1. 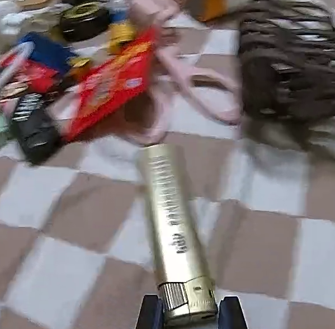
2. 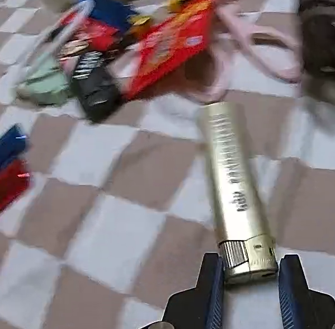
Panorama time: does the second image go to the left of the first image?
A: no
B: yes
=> B: yes
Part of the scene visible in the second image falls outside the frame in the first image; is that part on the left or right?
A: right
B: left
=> B: left
